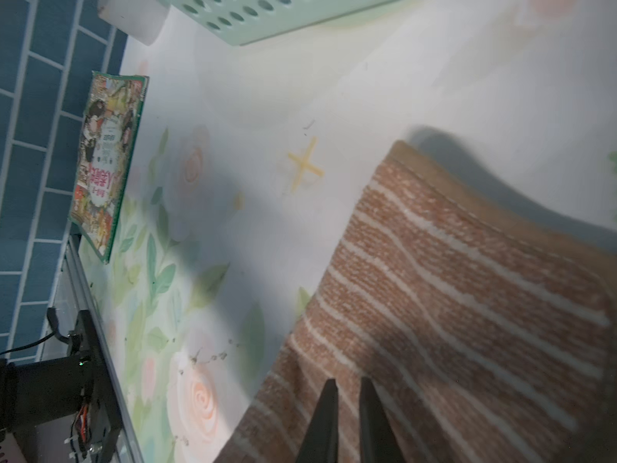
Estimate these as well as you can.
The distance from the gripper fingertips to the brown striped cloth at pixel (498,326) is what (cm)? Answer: 5.7cm.
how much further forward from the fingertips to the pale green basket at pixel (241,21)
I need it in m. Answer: 0.139m.
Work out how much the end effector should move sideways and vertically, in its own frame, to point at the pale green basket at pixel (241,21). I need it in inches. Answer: Left: 2.5in; up: 5.1in.
